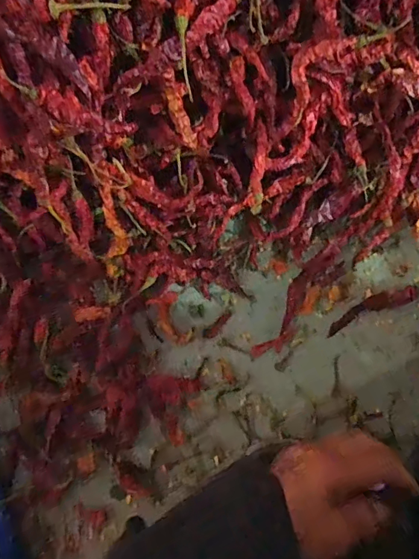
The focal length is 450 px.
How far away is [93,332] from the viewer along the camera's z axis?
0.411 meters

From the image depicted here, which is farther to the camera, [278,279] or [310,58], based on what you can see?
[278,279]

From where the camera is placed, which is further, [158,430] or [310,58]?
[158,430]

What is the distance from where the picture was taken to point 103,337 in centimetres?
41.1

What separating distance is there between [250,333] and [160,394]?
3.89 inches

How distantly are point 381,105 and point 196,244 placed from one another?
8.14 inches

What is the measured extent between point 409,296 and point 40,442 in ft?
1.159

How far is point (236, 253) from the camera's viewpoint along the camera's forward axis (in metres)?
0.440

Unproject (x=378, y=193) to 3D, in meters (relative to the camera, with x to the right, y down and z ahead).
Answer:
(0.158, -0.080, 0.420)

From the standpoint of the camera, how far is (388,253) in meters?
0.441

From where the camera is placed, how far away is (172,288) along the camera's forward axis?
437 millimetres

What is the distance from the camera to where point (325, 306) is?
428mm

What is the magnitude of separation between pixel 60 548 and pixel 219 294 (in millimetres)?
247

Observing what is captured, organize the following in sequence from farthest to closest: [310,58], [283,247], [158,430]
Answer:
[283,247], [158,430], [310,58]

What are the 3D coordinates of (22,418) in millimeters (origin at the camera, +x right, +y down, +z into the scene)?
(-163, 121, 402)

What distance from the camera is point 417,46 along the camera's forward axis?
346 millimetres

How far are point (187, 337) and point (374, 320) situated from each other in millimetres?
176

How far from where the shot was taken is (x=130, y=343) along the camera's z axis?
0.417 metres

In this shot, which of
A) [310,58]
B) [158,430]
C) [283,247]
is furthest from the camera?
[283,247]

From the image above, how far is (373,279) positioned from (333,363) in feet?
0.296

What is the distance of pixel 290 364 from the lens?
1.372 feet

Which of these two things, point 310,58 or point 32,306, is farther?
point 32,306

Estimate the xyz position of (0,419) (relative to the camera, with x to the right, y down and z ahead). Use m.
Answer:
(-0.183, 0.122, 0.404)
